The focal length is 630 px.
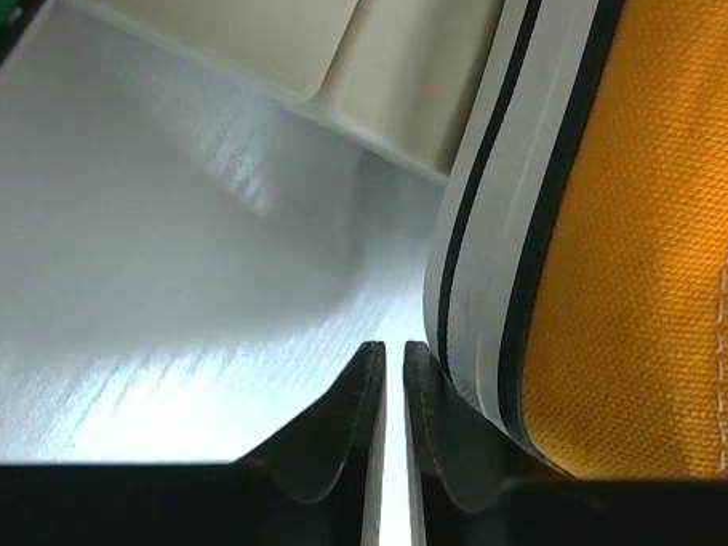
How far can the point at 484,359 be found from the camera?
0.106 metres

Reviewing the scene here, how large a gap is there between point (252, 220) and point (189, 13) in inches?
2.09

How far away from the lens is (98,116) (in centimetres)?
11.2

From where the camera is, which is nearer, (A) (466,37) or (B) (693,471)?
(B) (693,471)

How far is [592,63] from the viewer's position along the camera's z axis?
9.3 cm

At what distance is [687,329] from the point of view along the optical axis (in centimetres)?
8.8

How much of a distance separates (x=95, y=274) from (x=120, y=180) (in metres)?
0.020

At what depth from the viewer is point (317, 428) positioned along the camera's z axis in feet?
0.289

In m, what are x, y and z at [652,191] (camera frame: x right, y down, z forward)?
(0.042, -0.012, 0.089)

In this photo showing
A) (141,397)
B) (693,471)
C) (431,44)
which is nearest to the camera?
(693,471)

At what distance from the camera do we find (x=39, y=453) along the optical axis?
0.133 metres

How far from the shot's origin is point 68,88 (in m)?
0.108

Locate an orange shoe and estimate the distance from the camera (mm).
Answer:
(671, 200), 88 mm

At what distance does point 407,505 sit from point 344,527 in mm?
146

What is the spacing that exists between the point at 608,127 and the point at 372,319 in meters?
0.087

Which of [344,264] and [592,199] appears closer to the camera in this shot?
[592,199]

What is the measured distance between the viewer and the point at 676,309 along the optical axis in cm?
8.9

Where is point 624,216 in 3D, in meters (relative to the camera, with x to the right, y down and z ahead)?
(0.039, -0.008, 0.091)
